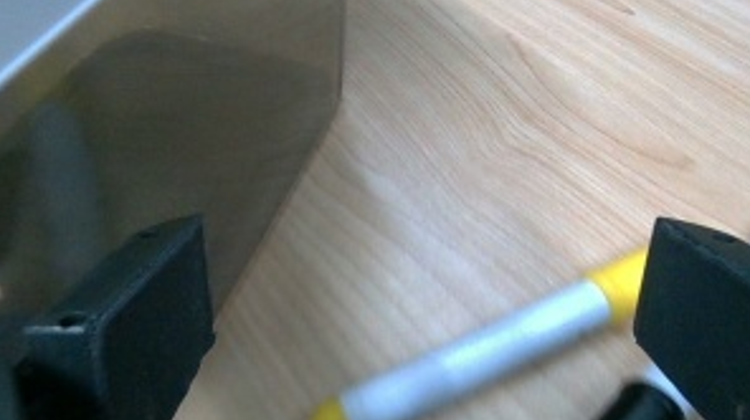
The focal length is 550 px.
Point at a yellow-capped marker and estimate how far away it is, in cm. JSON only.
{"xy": [487, 355], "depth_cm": 15.2}
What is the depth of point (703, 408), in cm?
7.5
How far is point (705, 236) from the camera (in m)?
0.078
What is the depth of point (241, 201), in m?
0.169
